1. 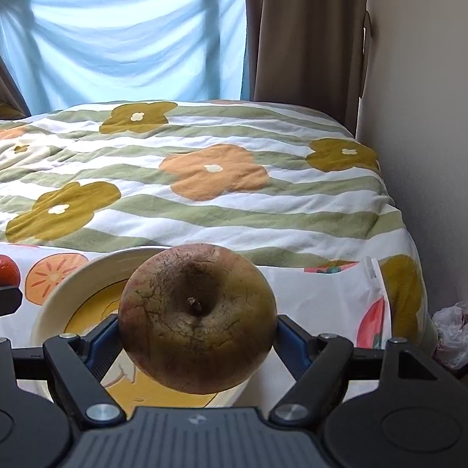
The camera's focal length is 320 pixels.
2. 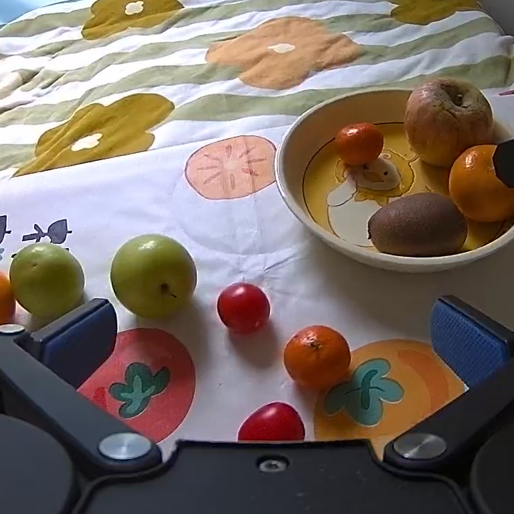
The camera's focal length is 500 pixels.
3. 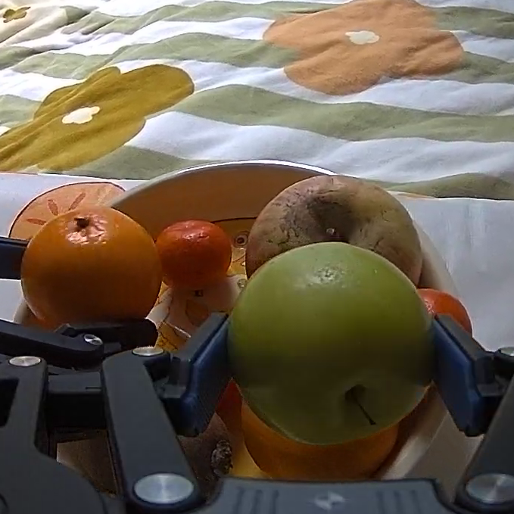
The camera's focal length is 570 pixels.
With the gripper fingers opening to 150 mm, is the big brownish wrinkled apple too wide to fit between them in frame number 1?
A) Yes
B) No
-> B)
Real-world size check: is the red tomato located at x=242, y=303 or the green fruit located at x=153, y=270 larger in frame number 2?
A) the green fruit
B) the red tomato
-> A)
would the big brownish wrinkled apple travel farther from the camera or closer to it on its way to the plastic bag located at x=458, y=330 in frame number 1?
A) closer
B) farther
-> B)
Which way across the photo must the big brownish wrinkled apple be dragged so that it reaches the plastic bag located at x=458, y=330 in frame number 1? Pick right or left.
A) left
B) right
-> B)
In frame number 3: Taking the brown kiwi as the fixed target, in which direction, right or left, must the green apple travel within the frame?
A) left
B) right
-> A)
